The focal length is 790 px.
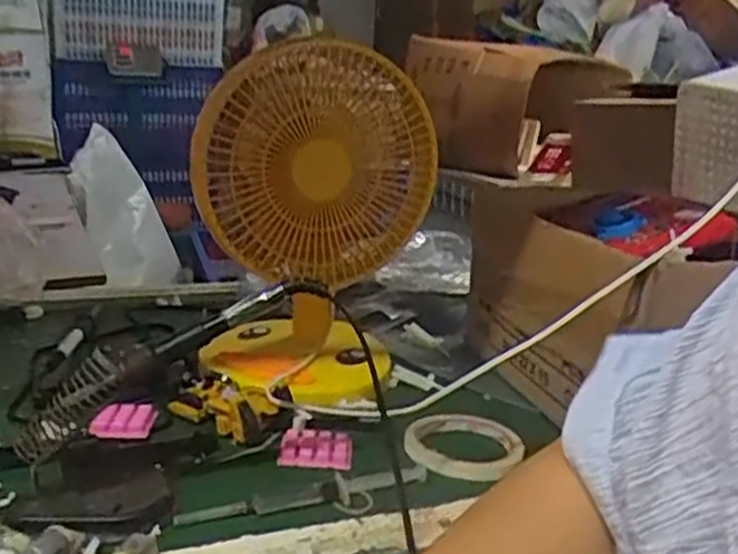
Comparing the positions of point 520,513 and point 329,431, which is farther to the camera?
point 329,431

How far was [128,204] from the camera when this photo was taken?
7.239ft

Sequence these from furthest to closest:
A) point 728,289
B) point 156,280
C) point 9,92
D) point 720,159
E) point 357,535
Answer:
point 156,280, point 9,92, point 720,159, point 357,535, point 728,289

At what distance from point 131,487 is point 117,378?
10.2cm

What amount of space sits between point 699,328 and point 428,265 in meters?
0.760

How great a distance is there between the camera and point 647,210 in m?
0.816

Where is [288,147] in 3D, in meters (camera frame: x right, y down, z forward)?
(-0.072, -0.115, 0.705)

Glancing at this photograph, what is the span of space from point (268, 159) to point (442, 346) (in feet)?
1.070

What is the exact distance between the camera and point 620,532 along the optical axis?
1.171ft

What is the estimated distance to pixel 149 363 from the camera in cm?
54.0

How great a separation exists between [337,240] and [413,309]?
0.252 m

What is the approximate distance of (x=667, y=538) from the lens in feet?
1.089

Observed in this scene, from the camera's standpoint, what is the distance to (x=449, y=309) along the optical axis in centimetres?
95.0

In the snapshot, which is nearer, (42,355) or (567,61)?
(42,355)

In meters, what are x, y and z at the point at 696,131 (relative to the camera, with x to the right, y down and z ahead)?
(0.521, -0.232, 1.278)

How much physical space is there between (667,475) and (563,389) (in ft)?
1.289

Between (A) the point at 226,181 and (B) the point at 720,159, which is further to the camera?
(B) the point at 720,159

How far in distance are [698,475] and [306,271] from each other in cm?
44.2

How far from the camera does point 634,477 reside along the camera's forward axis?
1.112 ft

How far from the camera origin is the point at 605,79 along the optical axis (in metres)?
1.915

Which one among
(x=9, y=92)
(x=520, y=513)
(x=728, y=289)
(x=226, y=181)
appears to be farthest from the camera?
(x=9, y=92)

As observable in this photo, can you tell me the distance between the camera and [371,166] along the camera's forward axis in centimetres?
68.4

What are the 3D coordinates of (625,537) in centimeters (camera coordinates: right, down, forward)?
(11.3, 11.5, 35.3)
